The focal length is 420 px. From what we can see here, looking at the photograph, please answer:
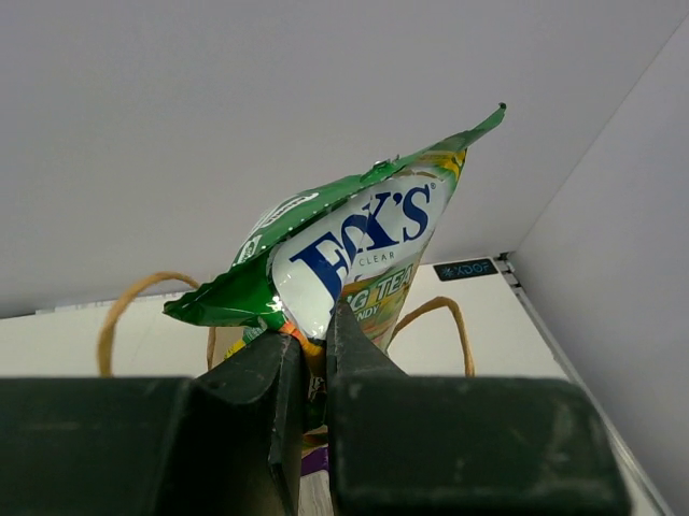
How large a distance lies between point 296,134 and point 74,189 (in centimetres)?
23.3

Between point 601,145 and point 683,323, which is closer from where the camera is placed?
point 683,323

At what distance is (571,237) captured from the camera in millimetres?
618

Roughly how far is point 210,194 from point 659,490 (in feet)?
2.11

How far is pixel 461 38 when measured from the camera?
16.06 inches

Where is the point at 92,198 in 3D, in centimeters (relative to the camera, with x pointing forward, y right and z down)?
(44.0, -25.7, -6.7)

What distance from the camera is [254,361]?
88mm

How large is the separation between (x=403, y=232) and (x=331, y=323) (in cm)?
5.2

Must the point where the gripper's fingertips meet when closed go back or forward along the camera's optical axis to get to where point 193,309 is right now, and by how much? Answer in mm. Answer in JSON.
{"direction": "back", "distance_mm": 31}

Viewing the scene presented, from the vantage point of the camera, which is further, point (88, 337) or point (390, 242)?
point (88, 337)

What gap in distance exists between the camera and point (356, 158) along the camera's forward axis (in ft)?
1.60

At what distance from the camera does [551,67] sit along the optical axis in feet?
1.50

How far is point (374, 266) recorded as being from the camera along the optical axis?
0.15m

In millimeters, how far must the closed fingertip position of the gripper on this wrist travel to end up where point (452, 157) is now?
78

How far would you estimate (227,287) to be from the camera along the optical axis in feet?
0.39

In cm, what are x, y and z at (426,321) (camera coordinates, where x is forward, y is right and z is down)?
(61.0, 13.1, 8.6)

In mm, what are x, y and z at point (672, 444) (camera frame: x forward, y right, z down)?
(503, 404, 220)

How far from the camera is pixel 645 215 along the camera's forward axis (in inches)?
20.09

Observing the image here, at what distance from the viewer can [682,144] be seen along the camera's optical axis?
464mm

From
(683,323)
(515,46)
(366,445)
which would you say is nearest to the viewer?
(366,445)

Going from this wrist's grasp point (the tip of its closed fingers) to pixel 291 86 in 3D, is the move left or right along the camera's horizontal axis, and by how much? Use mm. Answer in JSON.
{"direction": "left", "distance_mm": 38}

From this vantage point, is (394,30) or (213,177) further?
(213,177)

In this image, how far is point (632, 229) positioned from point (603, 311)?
12.0 centimetres

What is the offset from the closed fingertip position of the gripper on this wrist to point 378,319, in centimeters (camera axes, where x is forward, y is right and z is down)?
(1.4, 2.2, 0.6)

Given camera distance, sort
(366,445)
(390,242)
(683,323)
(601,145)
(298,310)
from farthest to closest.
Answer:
(601,145) > (683,323) > (390,242) > (298,310) > (366,445)

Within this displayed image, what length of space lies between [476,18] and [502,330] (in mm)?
415

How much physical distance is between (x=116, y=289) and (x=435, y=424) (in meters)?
0.60
